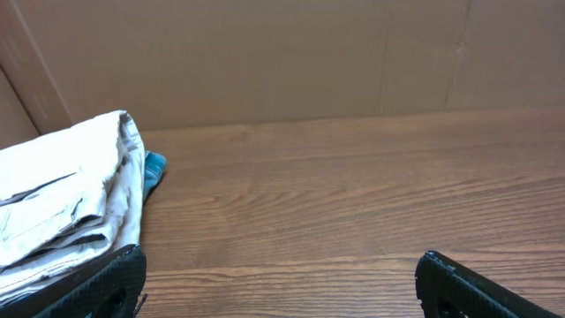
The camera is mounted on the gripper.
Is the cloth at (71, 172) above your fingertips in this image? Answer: yes
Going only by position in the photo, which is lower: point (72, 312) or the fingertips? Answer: point (72, 312)
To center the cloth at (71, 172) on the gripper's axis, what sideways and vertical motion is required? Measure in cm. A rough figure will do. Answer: left by 23 cm, down by 8 cm
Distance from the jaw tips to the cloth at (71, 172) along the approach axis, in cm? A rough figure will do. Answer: roughly 20 cm
